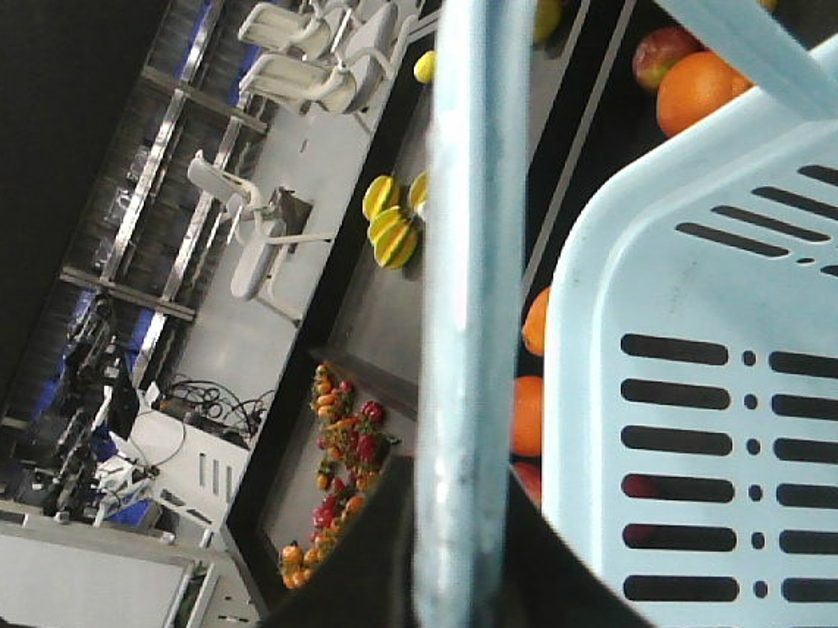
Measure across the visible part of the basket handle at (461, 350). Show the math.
True size ≈ 1.1 cm
Opposite edges: (421, 349), (517, 353)
Size in pixels = sqrt((517 - 421)^2 + (353 - 349)^2) = 96 px
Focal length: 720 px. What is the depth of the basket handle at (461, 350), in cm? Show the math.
Depth = focal length * true size / size in pixels = 720 * 1.1 / 96 = 8.3 cm
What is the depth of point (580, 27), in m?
0.965
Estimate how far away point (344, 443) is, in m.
1.252
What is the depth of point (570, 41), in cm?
97.5
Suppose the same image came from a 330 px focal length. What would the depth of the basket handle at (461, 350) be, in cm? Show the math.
Depth = focal length * true size / size in pixels = 330 * 1.1 / 96 = 3.8 cm
